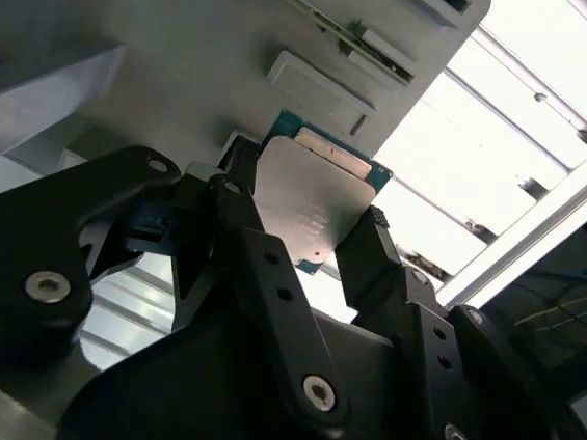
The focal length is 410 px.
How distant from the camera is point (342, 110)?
0.208 meters

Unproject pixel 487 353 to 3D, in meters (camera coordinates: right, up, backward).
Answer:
(0.049, -0.034, -0.106)

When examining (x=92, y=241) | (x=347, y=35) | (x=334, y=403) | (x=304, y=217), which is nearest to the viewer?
(x=334, y=403)

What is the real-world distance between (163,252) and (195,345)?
0.138ft

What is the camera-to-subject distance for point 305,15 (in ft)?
0.640

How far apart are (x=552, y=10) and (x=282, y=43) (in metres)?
0.133

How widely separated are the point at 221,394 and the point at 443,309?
0.243ft

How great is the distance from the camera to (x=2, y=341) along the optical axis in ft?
0.180

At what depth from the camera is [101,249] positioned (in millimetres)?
98

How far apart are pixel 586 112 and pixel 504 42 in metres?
0.065

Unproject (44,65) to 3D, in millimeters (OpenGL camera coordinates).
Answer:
(-91, 56, -144)

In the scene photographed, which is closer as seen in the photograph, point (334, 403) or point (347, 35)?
point (334, 403)

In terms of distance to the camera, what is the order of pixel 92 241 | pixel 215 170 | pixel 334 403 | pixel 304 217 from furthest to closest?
pixel 304 217
pixel 215 170
pixel 92 241
pixel 334 403

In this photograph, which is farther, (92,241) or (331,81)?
(331,81)

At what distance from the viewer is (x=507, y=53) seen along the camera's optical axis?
0.212 m

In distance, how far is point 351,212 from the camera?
150 millimetres

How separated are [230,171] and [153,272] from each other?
0.181 m

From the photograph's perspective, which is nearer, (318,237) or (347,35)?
(318,237)

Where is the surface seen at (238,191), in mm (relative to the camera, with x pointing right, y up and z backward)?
(-15, 8, -113)

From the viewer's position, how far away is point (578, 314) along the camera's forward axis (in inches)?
52.86

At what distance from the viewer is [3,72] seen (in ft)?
0.421

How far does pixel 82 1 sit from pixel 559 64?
0.795 ft

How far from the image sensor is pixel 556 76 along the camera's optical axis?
0.218 meters
